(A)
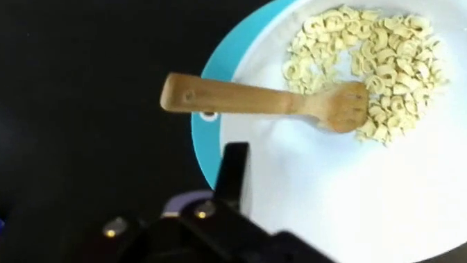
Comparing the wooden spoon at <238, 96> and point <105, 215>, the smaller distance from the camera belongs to the wooden spoon at <238, 96>.
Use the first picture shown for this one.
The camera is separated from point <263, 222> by 47 cm.
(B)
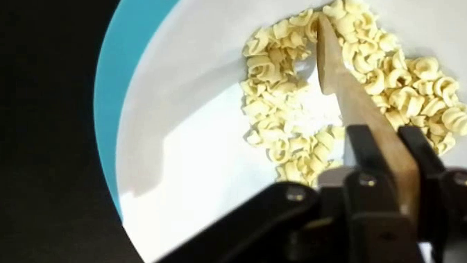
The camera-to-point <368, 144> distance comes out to 15 cm.
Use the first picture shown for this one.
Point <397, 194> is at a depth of 53 cm.
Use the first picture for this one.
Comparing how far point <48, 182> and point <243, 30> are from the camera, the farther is point <48, 182>.
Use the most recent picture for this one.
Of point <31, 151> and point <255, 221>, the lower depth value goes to point <255, 221>.
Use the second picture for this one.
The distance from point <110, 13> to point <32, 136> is 12 cm.
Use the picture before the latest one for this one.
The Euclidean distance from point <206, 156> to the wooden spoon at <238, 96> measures 7 cm.
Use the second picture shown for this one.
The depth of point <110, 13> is 42 cm.
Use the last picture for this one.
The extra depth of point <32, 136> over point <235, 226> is 34 cm.
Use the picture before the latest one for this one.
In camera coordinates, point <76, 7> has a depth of 53 cm.
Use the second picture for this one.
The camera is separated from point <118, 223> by 47 cm.
